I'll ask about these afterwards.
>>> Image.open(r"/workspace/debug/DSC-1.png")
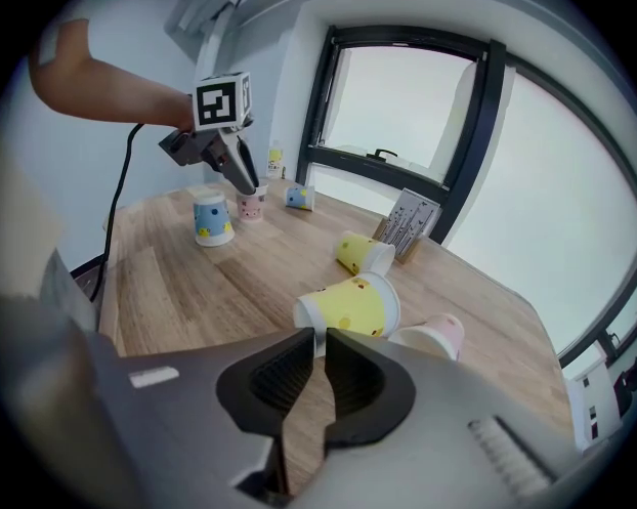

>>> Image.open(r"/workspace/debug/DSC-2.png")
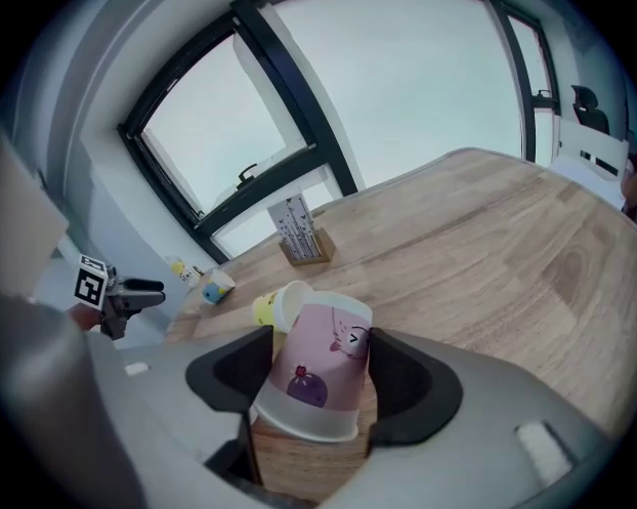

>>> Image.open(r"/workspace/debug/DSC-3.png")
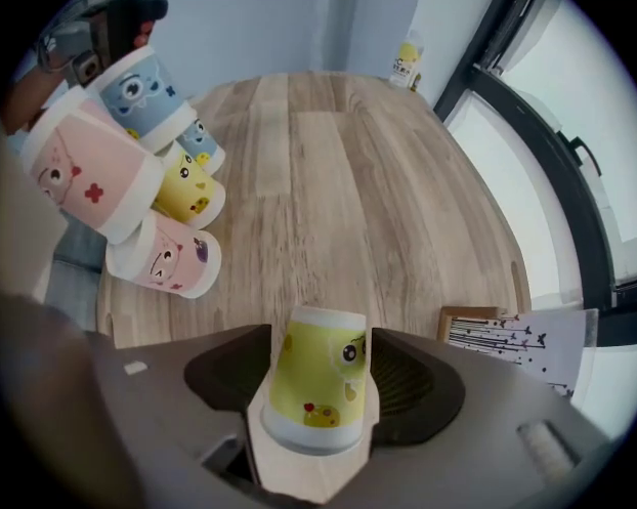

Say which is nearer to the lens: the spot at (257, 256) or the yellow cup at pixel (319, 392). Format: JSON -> {"result": "yellow cup at pixel (319, 392)"}
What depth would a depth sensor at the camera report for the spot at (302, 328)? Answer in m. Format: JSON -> {"result_m": 0.086}
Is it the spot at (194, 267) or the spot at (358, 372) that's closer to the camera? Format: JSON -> {"result": "spot at (358, 372)"}
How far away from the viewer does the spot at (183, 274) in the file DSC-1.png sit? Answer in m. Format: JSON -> {"result_m": 0.181}
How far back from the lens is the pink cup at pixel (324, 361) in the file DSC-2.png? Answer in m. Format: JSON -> {"result_m": 0.074}
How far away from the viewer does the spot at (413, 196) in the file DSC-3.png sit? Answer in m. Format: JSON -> {"result_m": 0.172}
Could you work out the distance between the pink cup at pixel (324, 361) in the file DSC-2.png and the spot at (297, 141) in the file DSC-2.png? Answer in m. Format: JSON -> {"result_m": 0.839}
